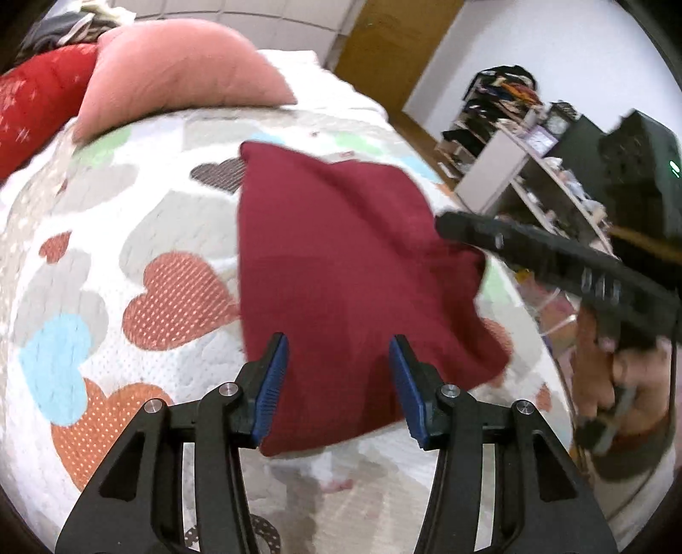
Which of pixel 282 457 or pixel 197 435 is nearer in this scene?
pixel 197 435

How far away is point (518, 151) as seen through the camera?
1110 millimetres

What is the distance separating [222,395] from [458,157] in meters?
2.45

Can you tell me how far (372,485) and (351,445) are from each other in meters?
0.03

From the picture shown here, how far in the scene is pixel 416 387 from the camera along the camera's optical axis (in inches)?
3.07

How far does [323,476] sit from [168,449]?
114 mm

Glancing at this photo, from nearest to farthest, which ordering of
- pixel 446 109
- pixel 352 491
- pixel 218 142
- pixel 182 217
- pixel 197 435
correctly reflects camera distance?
pixel 197 435, pixel 352 491, pixel 182 217, pixel 218 142, pixel 446 109

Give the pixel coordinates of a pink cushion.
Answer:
(179, 73)

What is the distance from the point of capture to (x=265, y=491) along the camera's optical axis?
112 millimetres

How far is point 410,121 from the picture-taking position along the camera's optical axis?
8.146 ft

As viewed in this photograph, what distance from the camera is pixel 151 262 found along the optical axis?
174 mm

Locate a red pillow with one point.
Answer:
[34, 107]

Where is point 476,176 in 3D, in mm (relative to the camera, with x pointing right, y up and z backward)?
(902, 670, -1434)

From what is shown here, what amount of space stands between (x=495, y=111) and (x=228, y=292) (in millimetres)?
2185

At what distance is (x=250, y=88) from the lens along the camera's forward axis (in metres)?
0.34

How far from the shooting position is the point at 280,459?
0.13 metres

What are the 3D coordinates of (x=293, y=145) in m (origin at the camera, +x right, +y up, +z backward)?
(-0.063, 0.194, -0.342)

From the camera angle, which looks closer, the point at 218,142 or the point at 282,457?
the point at 282,457

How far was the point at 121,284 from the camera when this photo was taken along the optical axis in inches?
6.06

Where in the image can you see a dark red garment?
(341, 273)

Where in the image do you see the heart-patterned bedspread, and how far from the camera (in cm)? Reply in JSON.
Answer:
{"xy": [149, 239], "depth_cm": 18.5}
